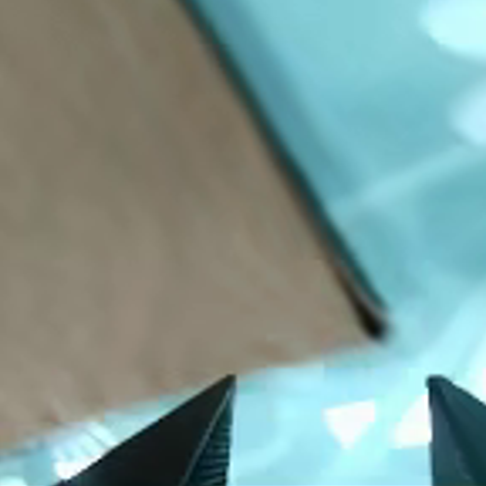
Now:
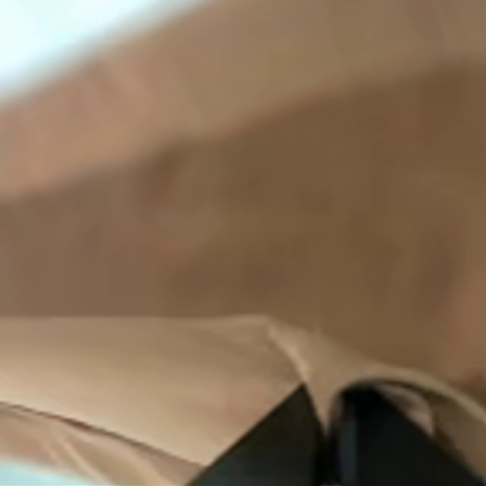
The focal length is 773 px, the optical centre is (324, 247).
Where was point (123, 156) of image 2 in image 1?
out of view
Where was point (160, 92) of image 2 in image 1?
out of view
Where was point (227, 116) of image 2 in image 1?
out of view
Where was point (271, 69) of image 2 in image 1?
out of view
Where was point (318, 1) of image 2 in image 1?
out of view
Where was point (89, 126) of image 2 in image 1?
out of view
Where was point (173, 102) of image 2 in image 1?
out of view
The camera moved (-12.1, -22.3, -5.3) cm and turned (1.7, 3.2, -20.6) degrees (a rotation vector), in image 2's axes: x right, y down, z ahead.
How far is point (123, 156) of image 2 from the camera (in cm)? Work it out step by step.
In image 1: out of view, so can't triangulate
Depth by eye ≈ 27.3 cm
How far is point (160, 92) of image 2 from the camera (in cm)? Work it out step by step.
In image 1: out of view, so can't triangulate
Depth by eye ≈ 26.0 cm
